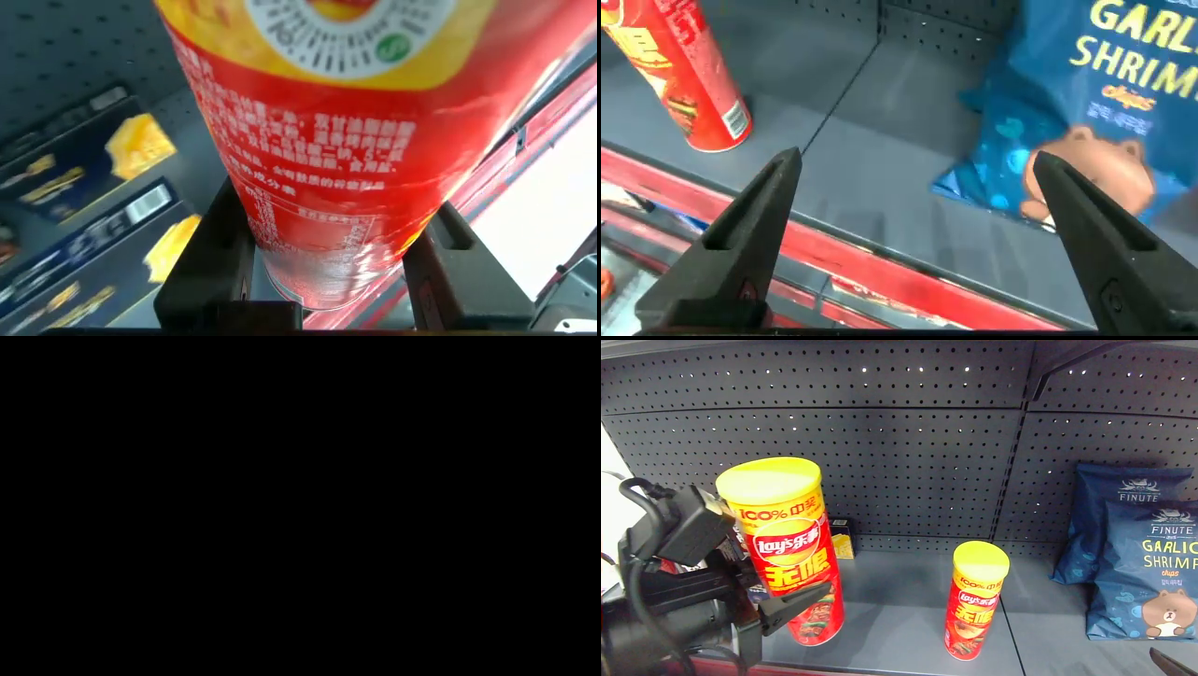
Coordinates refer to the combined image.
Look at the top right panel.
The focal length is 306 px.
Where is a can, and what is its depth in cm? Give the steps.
Position in the image: (689, 79)
Endpoints: (651, 87), (713, 39)
Apparent size = sqrt((713 - 651)^2 + (87 - 39)^2) = 78 px
True size ≈ 6.5 cm
Depth = focal length * true size / apparent size = 306 * 6.5 / 78 = 25.5 cm
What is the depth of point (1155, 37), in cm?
18.3
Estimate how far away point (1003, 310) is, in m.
0.251
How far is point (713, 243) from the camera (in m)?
0.077
